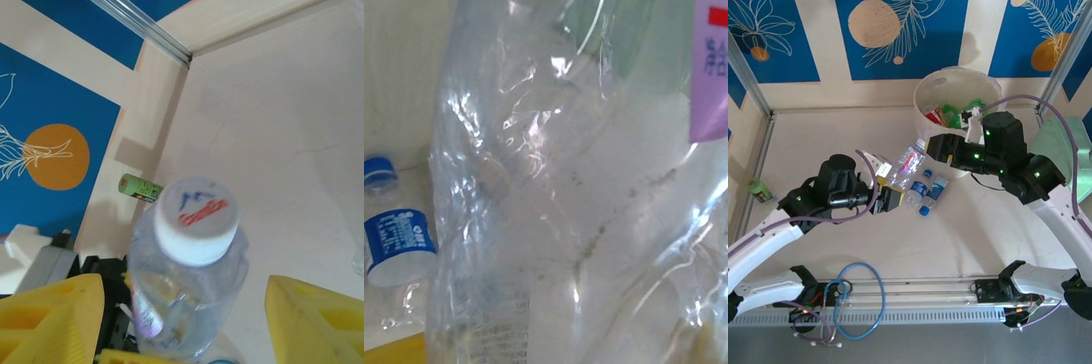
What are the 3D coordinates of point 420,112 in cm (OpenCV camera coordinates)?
(-10.7, -5.9, 34.0)

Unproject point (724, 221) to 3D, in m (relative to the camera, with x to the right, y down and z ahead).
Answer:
(0.028, 0.006, 0.059)

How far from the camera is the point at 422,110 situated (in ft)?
1.107

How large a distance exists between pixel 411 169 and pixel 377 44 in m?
0.169

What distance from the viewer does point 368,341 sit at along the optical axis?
12.21 inches

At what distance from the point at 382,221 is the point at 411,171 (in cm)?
10.4

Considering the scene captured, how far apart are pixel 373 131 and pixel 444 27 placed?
12.3 cm

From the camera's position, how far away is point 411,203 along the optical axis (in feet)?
1.273

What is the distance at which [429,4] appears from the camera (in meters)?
0.249

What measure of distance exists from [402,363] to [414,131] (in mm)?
313

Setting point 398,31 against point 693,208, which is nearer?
point 693,208

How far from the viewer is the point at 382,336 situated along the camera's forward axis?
0.315m

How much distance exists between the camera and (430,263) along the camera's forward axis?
1.066 feet

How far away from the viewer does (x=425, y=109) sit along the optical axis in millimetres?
338

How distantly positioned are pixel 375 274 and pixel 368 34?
17.2cm

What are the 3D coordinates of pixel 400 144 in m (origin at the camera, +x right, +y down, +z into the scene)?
(-0.135, -0.034, 0.369)

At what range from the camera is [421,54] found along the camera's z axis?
0.925 feet

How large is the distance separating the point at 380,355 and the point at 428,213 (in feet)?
1.063

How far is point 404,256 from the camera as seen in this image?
0.989 feet
